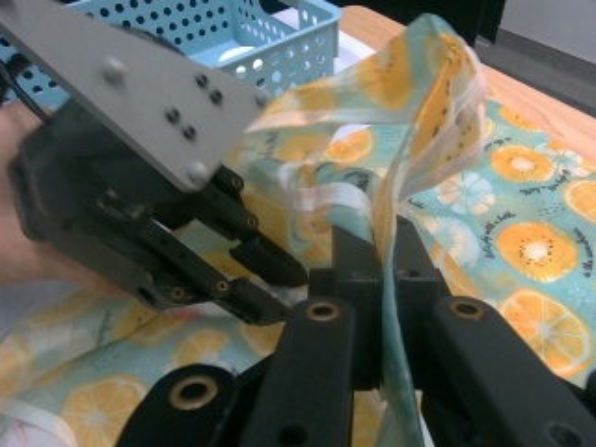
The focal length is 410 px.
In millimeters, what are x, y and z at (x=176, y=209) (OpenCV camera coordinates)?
(-62, -7, 212)

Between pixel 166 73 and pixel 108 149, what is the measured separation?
34mm

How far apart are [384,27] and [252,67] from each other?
0.296m

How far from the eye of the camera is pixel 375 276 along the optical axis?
0.082m

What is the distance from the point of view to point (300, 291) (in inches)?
9.04

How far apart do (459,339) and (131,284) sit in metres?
0.145

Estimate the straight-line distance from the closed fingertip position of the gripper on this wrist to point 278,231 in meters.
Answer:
0.109

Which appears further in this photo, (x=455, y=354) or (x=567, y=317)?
(x=567, y=317)

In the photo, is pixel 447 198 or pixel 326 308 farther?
pixel 447 198

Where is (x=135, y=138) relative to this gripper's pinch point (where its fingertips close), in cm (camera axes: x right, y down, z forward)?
(-6.7, -3.2, 1.4)

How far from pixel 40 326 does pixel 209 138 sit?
0.576ft

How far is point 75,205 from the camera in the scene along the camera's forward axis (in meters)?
0.155

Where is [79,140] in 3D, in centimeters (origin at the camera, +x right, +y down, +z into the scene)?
(-7.4, -2.8, 14.4)

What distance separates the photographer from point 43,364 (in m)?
0.238

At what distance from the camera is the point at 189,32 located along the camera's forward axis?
466 mm

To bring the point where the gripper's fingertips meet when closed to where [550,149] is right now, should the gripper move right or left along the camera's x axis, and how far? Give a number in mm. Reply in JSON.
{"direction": "right", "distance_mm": 179}

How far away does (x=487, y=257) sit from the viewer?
0.815 feet

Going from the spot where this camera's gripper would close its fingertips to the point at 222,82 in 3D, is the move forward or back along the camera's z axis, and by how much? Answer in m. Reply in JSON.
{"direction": "forward", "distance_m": 0.042}

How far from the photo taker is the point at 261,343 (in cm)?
23.4

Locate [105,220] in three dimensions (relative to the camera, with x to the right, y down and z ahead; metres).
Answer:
(-0.074, -0.001, 0.162)

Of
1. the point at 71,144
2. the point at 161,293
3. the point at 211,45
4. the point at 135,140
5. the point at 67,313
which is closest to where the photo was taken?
the point at 135,140

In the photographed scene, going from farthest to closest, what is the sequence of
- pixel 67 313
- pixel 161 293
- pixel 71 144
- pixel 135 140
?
pixel 67 313
pixel 161 293
pixel 71 144
pixel 135 140

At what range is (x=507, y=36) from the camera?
5.414 ft

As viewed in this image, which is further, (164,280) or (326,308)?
(164,280)

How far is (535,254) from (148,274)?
22.4 cm

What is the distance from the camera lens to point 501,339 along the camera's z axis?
0.062 m

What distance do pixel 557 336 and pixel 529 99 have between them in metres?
0.276
